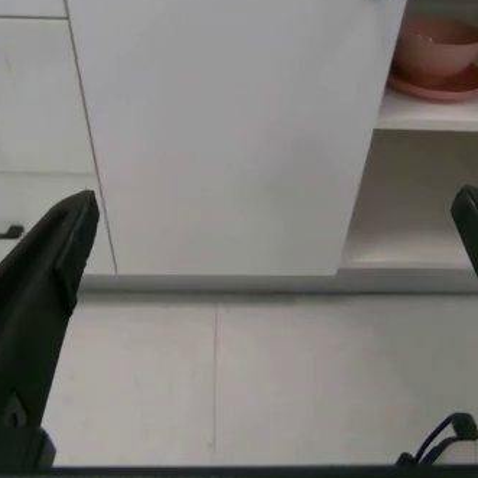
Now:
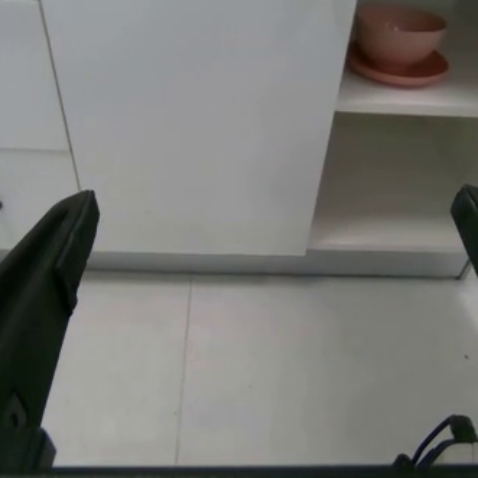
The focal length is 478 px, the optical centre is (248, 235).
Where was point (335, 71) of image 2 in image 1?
[377, 87]
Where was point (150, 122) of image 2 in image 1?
[182, 143]
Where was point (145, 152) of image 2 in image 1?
[175, 174]
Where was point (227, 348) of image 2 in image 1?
[258, 374]
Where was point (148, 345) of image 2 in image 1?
[176, 372]
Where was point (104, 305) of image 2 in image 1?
[127, 327]
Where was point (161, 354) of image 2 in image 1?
[190, 381]
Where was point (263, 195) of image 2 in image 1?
[296, 216]
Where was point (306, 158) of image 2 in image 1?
[343, 177]
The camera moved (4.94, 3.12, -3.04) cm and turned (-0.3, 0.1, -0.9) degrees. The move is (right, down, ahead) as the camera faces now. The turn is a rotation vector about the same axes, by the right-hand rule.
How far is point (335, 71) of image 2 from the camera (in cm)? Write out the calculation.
Same point in image 1: (377, 87)
Lens distortion: small
Without the rotation = (377, 87) rotated by (0.3, -0.1, 0.9) degrees = (379, 86)
Shift in x = 379 - 335 = 44 px
Pixels from centre = 379 - 248 = 131 px
Depth = (focal length * move right - pixels from centre * move ahead) / shift = (478 * 4.94 - 131 * (-3.04)) / 44 = (2361.32 - (-398.24)) / 44 = 2759.56 / 44 = 62.7 cm
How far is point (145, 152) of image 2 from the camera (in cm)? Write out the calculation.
Same point in image 1: (175, 174)
Lens distortion: small
Without the rotation = (175, 174) rotated by (0.3, -0.1, 0.9) degrees = (175, 170)
Shift in x = 175 - 145 = 30 px
Pixels from centre = 175 - 248 = -73 px
Depth = (focal length * move right - pixels from centre * move ahead) / shift = (478 * 4.94 - (-73) * (-3.04)) / 30 = (2361.32 - 221.92) / 30 = 2139.4 / 30 = 71.3 cm
